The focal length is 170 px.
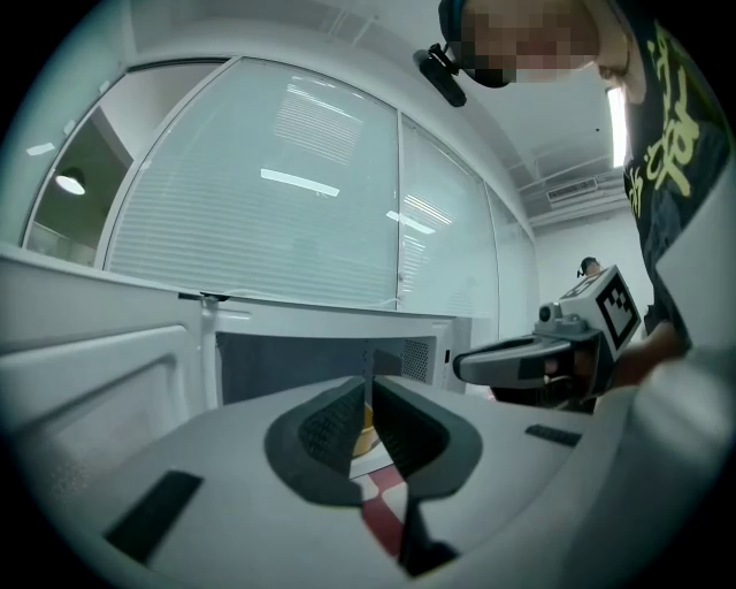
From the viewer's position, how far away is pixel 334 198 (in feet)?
1.930

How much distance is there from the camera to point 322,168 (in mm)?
573

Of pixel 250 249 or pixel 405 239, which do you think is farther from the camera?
pixel 405 239

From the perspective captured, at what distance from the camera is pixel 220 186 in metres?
0.400

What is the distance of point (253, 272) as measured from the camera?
45.1cm

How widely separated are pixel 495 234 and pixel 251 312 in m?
1.689

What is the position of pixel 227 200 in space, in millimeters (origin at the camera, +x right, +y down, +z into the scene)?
(-441, -288, 414)

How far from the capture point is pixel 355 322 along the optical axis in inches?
7.42

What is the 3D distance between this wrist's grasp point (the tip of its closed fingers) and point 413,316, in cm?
13.2

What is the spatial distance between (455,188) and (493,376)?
4.285ft

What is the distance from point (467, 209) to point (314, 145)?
3.398 feet

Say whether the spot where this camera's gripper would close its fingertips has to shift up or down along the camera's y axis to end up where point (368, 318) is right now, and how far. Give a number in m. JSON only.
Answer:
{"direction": "up", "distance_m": 0.024}

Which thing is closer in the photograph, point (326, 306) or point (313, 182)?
point (326, 306)

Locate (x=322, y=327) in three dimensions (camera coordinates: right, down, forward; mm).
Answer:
(-47, 35, 171)

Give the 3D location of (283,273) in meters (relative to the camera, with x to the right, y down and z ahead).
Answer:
(-0.258, -0.059, 0.493)

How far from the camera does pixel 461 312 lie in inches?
35.19

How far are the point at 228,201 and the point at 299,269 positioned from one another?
1.060ft

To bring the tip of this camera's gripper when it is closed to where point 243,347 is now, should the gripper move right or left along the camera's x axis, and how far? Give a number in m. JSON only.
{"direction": "left", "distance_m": 0.266}

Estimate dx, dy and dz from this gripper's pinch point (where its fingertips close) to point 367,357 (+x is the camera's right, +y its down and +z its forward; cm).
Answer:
(-1.1, 11.3, 32.1)

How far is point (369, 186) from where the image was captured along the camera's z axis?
0.668 metres

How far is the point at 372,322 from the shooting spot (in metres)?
0.198

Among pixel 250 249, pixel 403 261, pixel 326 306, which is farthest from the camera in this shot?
pixel 403 261

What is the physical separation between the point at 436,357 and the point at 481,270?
1.063 metres

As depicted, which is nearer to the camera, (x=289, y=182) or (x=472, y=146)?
(x=289, y=182)

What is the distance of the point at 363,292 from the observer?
0.618 meters

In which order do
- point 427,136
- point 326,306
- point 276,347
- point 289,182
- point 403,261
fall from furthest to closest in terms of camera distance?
1. point 427,136
2. point 403,261
3. point 289,182
4. point 276,347
5. point 326,306

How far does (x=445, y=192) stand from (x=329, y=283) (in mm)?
933
